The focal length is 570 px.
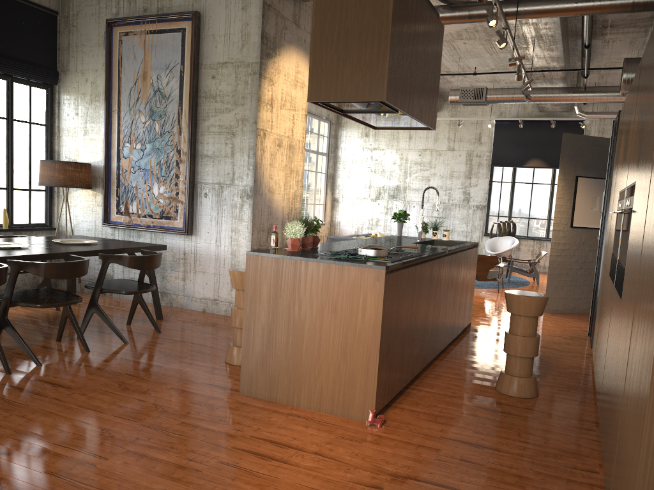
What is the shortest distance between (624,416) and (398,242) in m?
4.36

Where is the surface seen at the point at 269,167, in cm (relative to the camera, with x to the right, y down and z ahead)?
(-83, -137, 809)

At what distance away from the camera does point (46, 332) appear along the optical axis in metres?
6.60

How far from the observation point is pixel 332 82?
4447 millimetres

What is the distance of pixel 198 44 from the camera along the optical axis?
7.92m

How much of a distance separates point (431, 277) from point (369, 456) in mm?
2326

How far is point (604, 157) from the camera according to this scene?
9.94 metres

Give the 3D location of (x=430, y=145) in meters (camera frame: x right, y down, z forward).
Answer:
(3.26, -3.72, 17.91)

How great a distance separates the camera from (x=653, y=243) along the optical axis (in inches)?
99.3

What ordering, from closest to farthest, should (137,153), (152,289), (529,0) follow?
(152,289) < (529,0) < (137,153)

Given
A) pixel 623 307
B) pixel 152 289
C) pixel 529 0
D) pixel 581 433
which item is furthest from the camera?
pixel 529 0

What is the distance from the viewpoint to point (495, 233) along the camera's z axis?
1739cm

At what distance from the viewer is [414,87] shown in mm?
4919

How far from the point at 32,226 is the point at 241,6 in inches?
187

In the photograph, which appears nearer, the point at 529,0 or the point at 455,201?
the point at 529,0

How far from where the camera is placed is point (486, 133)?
56.4ft

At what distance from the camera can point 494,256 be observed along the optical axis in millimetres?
11943

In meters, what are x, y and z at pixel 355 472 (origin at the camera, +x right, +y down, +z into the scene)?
(0.18, 1.35, 3.66)

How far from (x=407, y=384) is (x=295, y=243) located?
1.79m

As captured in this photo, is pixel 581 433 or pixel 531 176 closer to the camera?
pixel 581 433

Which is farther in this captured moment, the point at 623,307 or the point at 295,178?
the point at 295,178

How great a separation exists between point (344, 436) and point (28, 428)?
7.39 feet

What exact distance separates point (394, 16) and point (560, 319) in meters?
6.75
